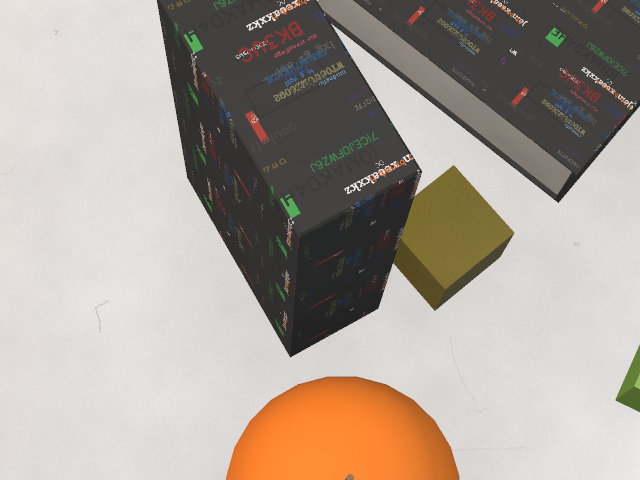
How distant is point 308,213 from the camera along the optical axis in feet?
1.293

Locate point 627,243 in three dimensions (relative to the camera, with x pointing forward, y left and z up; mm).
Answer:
(571, -122, -1)

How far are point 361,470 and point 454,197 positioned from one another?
0.120m

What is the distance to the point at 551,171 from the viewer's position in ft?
1.838

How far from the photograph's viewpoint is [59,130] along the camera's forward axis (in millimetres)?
576

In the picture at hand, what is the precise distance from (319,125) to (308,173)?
0.57 inches

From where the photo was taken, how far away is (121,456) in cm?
54.1

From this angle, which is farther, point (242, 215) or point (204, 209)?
point (204, 209)

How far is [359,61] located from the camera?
0.589 meters

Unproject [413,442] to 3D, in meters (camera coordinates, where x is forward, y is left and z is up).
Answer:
(0.478, -0.031, -0.067)

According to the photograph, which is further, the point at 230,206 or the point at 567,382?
the point at 567,382

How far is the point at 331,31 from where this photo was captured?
0.409 m

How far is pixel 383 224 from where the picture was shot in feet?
1.420

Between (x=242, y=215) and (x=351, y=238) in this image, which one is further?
(x=242, y=215)

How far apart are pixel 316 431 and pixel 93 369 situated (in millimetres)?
115

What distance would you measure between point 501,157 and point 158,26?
150 mm

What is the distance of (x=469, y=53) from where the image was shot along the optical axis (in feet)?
1.812
